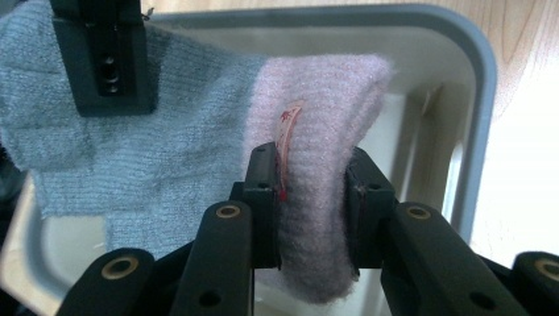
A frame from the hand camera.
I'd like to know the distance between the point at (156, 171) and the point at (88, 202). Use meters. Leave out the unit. 0.034
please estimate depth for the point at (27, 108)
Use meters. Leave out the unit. 0.099
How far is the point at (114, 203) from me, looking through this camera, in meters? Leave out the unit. 0.126
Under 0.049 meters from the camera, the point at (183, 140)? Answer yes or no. No
